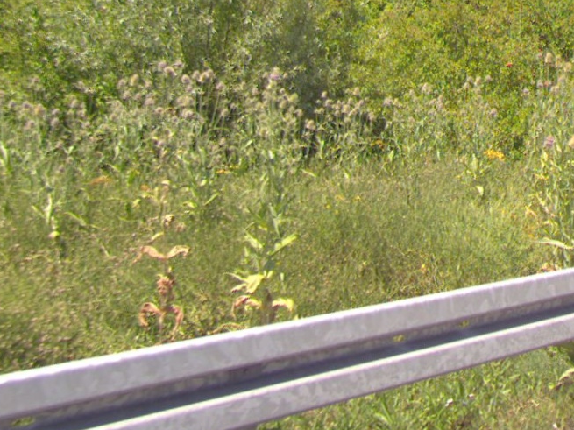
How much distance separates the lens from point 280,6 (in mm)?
11583

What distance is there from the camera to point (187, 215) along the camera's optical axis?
603cm

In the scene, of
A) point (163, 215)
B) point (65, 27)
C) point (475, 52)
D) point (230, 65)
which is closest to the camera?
point (163, 215)

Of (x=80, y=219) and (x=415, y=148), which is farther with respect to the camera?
(x=415, y=148)

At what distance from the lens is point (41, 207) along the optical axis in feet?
19.8

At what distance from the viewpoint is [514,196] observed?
618 cm

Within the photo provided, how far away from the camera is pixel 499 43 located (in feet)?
52.5

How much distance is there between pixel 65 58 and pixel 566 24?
11223 mm

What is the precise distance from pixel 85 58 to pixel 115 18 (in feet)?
1.94

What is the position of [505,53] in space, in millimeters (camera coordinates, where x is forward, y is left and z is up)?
(15658, -4052, 2859)

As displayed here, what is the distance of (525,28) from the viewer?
17.8m

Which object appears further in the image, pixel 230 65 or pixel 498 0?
pixel 498 0

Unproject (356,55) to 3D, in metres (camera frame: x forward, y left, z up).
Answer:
(12.75, -1.02, 2.26)

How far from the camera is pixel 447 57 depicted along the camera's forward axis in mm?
15001

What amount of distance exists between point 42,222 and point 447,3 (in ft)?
34.8

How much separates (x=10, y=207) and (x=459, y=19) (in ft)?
43.3

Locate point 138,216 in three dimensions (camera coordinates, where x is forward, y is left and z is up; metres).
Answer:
(6.49, 1.03, 0.00)

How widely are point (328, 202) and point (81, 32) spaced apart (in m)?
6.41

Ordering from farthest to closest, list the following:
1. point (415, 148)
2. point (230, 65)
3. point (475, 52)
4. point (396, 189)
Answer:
1. point (475, 52)
2. point (230, 65)
3. point (415, 148)
4. point (396, 189)

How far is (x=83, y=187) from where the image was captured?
715 centimetres

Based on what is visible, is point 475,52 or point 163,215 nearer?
point 163,215

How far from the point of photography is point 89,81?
11053mm

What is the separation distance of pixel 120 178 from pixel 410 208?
9.37ft
